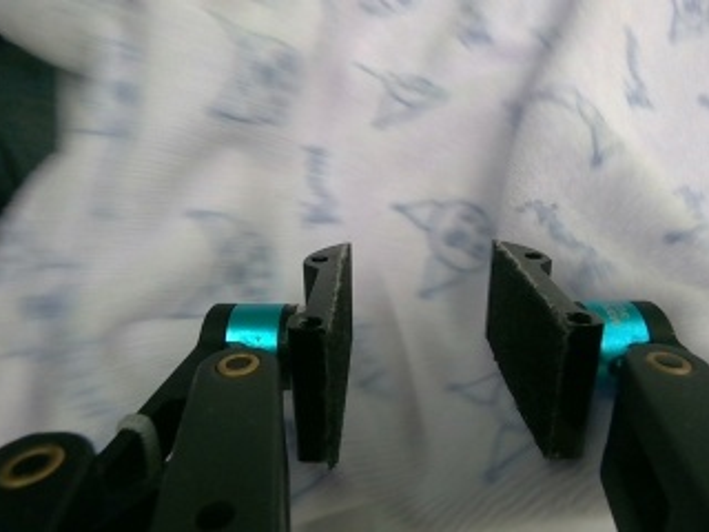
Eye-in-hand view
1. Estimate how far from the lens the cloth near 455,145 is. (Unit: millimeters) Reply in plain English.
Roughly 165 mm from the viewpoint.
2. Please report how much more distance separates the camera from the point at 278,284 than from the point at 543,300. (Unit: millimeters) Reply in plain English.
72 mm behind.
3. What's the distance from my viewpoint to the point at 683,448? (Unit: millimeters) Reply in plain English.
Its depth is about 56 mm.
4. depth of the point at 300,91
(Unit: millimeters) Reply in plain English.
The camera is 180 mm from the point at 300,91.
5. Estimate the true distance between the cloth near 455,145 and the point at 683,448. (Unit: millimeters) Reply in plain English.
My estimate is 126 mm.
